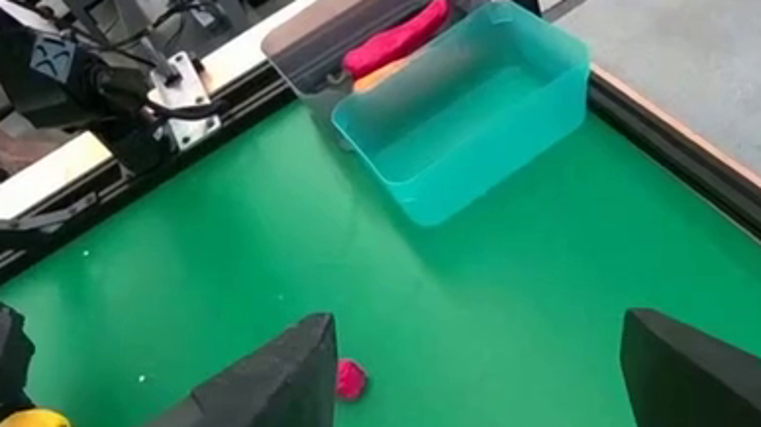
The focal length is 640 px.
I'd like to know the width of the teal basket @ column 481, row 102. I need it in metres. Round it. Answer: 0.20 m
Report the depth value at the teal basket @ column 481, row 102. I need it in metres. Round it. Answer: 0.58 m
